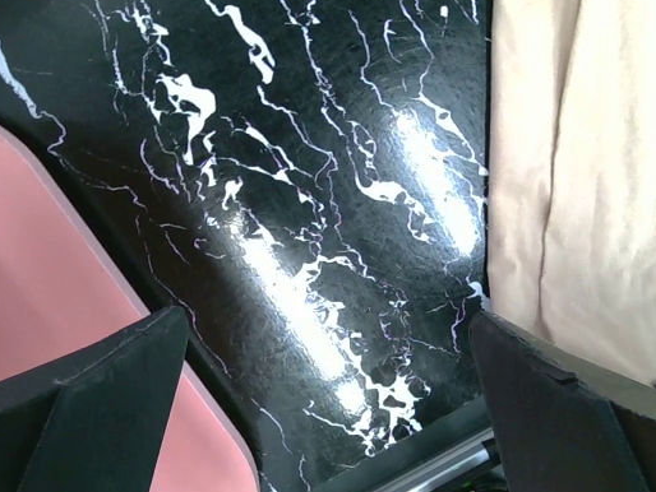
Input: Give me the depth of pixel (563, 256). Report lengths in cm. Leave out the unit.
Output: 35.1
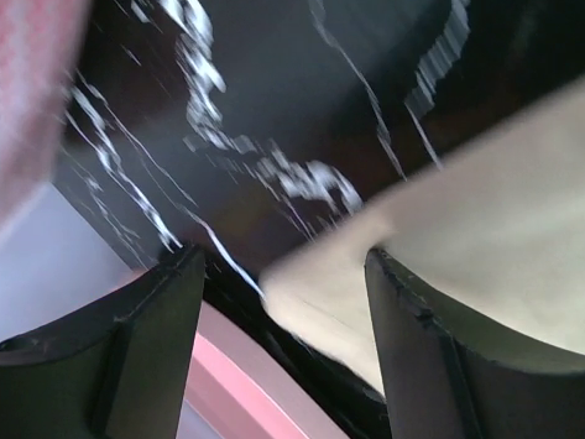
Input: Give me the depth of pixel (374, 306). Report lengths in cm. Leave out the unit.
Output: 14.1
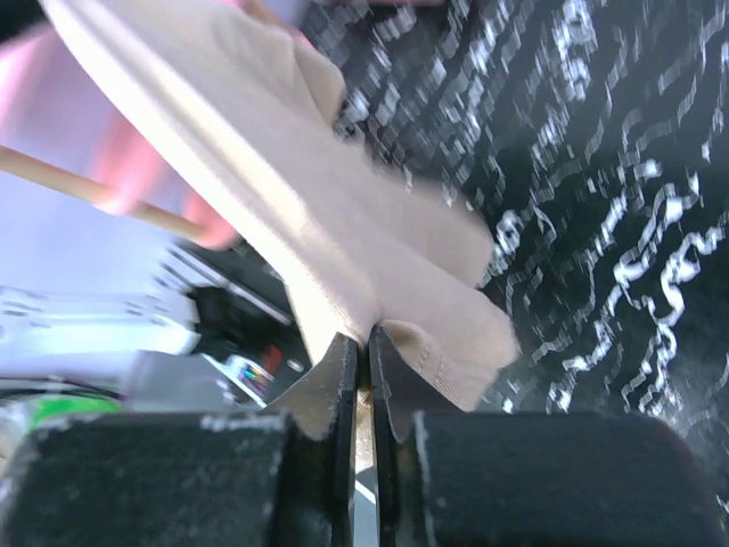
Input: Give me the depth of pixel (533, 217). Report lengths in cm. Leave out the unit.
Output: 50.1
